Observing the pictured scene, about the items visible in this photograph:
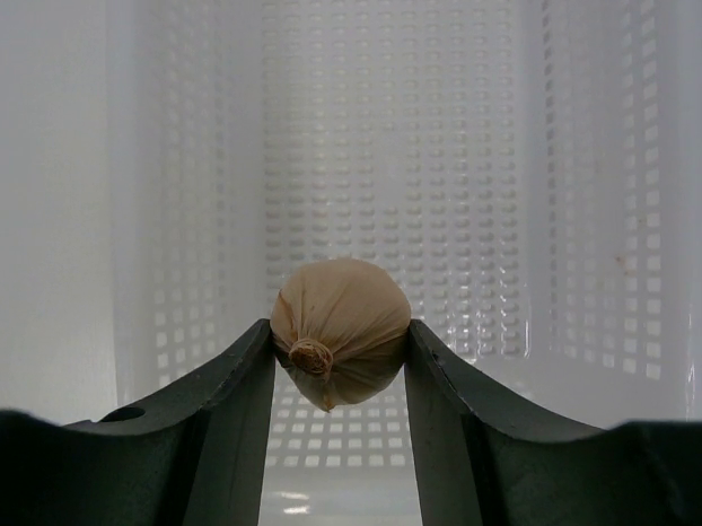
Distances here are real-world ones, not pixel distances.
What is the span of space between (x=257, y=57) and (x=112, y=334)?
211 millimetres

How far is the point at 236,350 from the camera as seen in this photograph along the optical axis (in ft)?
0.363

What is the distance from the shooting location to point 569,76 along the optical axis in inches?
10.59

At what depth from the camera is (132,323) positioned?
0.653ft

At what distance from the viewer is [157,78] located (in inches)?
8.54

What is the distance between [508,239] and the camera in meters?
0.292

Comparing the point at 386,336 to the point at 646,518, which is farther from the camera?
the point at 386,336

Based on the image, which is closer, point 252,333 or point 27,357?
point 252,333

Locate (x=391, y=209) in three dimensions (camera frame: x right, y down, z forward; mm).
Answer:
(27, -35, 295)

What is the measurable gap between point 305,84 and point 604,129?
185 millimetres

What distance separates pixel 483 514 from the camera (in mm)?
65

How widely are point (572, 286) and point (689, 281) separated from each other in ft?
0.244

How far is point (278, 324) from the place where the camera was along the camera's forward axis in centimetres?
13.0

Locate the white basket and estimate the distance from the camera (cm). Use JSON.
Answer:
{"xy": [386, 140], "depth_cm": 29.5}

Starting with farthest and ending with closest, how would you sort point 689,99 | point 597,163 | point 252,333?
point 597,163 > point 689,99 > point 252,333

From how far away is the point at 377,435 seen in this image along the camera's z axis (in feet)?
0.766

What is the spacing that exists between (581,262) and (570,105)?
0.096 metres

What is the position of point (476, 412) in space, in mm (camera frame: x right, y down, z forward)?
(22, 26, 75)
